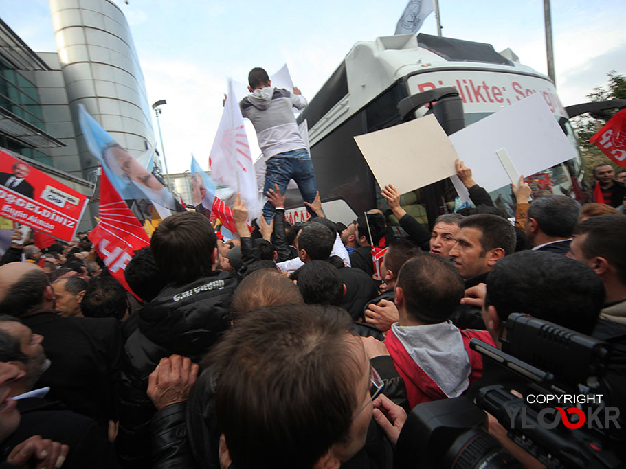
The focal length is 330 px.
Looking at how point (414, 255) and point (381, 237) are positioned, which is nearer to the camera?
point (414, 255)

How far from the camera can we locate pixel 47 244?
4769 millimetres

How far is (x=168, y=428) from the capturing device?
123 centimetres

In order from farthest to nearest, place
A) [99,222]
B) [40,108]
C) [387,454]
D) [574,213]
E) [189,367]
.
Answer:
[40,108], [99,222], [574,213], [189,367], [387,454]

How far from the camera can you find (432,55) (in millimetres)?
4216

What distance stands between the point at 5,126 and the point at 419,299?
1954cm

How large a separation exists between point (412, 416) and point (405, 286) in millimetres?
743

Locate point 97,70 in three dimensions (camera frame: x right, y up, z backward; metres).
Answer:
(-13.53, 10.35, -20.69)

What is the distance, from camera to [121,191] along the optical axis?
300cm

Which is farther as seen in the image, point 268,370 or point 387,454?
point 387,454

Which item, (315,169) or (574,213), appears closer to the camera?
(574,213)

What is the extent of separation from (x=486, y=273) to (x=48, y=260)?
6.05 metres

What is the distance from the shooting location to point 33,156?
17872 millimetres

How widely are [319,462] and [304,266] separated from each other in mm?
1403

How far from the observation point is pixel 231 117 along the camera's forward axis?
133 inches

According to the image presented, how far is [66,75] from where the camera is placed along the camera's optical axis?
20.4m

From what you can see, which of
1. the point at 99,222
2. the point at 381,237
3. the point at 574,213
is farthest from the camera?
the point at 381,237

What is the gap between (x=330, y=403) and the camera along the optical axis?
72 centimetres

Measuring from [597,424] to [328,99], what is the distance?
20.5 ft

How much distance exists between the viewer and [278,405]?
26.4 inches

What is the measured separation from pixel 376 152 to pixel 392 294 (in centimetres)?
122

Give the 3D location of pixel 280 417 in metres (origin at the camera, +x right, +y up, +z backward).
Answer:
(-0.07, -0.37, -0.67)

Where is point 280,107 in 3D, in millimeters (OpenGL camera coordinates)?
(-387, 1494, -3904)
